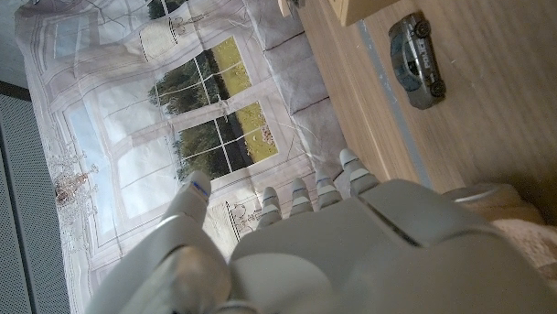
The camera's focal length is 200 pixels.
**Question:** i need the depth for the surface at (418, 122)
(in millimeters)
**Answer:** 221

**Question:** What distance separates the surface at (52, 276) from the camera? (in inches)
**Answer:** 40.3

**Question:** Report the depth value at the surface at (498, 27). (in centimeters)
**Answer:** 12.5

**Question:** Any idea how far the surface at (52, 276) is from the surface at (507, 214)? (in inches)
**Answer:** 67.3

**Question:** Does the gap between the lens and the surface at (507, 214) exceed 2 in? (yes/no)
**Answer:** Yes

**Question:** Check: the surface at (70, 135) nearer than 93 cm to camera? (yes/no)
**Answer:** Yes

